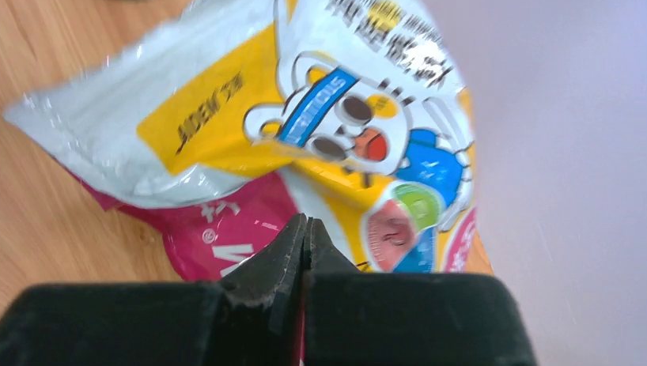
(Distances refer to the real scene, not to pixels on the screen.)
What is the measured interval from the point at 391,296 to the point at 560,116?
0.48m

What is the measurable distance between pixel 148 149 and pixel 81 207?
0.11m

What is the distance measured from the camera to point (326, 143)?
203mm

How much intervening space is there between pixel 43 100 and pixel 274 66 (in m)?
0.12

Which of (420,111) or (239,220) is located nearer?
(239,220)

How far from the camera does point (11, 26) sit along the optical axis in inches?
8.35

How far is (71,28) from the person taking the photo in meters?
0.23

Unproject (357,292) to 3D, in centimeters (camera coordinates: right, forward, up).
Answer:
(0.3, 3.4, -1.1)

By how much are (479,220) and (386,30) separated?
367 mm

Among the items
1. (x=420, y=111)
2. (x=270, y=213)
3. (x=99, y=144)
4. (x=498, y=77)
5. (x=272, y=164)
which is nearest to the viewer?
(x=99, y=144)

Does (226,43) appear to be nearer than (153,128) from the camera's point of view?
No

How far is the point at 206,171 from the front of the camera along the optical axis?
150mm

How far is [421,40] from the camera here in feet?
0.87

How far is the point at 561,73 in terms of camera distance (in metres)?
0.40

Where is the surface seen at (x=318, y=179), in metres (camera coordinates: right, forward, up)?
(-0.003, 0.165, 0.002)

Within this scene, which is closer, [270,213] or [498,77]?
[270,213]

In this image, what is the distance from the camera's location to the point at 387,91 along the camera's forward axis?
241 mm

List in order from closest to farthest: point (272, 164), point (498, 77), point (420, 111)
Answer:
point (272, 164)
point (420, 111)
point (498, 77)

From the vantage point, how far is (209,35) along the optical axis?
0.547ft

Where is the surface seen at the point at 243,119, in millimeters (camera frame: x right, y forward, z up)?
(-45, 188, 35)

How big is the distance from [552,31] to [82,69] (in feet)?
1.56

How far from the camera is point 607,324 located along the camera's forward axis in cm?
44.4
